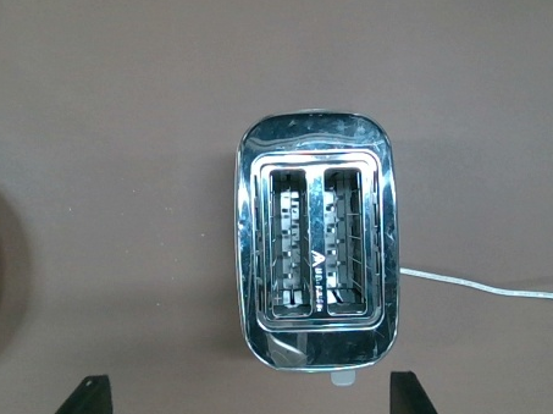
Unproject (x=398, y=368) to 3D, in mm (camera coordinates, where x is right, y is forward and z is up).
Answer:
(162, 623, -214)

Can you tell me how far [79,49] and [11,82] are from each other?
10.4 cm

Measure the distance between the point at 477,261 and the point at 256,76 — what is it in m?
0.385

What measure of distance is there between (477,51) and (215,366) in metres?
0.550

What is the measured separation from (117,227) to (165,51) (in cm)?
24.5

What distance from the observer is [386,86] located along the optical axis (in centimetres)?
63.1

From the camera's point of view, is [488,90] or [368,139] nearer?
[368,139]

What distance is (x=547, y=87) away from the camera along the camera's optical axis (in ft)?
2.056

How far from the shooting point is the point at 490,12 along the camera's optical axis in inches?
24.83

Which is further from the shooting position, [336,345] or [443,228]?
[443,228]

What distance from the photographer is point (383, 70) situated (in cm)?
63.2

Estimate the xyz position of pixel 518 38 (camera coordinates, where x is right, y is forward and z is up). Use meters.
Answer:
(0.326, 0.629, 0.227)

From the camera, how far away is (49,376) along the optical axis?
634mm

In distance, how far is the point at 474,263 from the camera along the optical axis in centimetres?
62.3

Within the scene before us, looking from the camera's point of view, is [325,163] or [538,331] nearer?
[325,163]

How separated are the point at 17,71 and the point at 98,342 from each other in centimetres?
38.3

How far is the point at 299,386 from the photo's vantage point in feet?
2.053

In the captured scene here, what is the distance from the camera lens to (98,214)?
0.636 meters

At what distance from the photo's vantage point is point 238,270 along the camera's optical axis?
0.453m

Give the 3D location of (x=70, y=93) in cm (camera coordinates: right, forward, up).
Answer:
(-27.9, 64.0, 15.4)

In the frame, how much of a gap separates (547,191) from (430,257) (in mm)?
181
